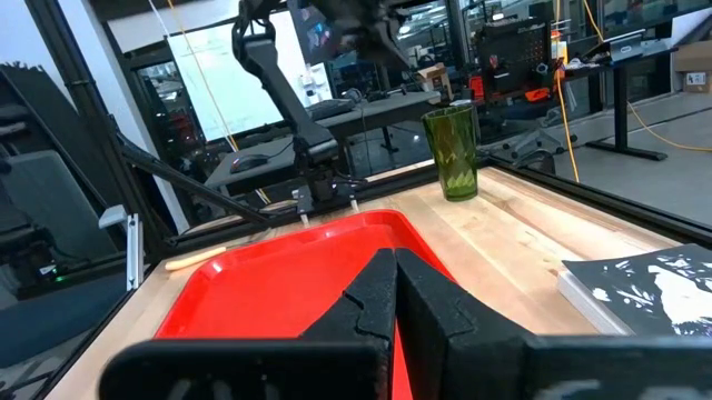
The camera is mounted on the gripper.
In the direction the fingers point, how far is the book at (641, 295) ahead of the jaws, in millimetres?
about 162 millimetres

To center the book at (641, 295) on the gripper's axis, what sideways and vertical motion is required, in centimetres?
22.7 centimetres to the right, 12.6 centimetres down

